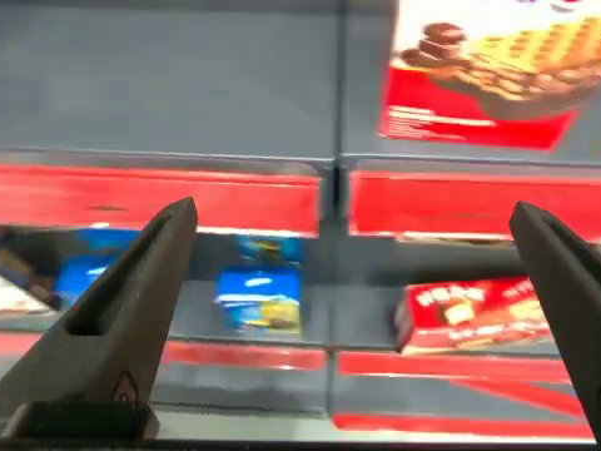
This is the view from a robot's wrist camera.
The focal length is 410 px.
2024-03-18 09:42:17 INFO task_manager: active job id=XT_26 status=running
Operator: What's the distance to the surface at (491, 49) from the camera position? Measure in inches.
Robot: Relative to the camera, the surface at (491, 49) sits at a depth of 6.7 in.
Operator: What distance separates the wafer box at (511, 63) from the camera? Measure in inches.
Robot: Along the camera's viewing axis, the wafer box at (511, 63) is 6.8 in out.
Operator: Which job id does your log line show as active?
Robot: The active job id is XT_26.
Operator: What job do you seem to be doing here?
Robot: I seem to be handling packaged goods at a set of shelves, perhaps picking or restocking them.
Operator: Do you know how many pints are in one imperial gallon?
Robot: Eight pints
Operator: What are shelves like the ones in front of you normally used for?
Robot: They are normally used to store or display goods.
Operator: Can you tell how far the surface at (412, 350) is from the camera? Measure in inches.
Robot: Judging by eye, the surface at (412, 350) is 20.5 in from the camera.
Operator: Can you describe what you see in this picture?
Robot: Between two dark gripper fingers I see dark grey shelves with red strips along their edges, holding a few colourful packages, with the scene somewhat blurred.
